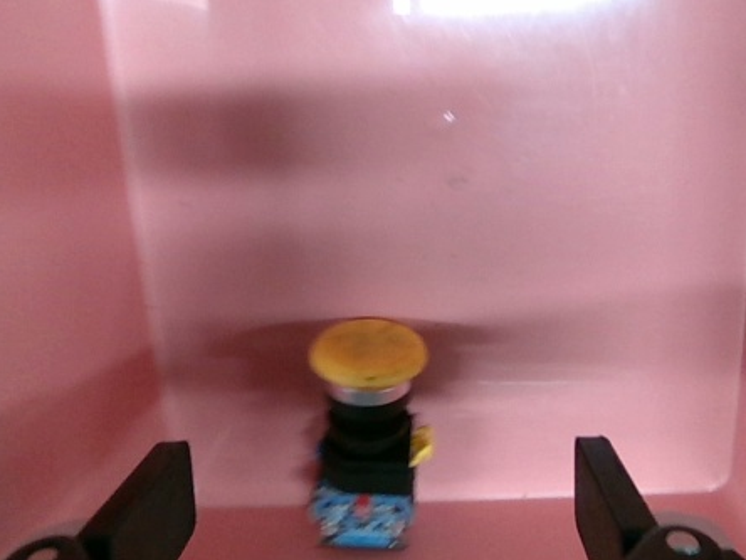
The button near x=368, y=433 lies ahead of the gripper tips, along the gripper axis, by 51 mm.
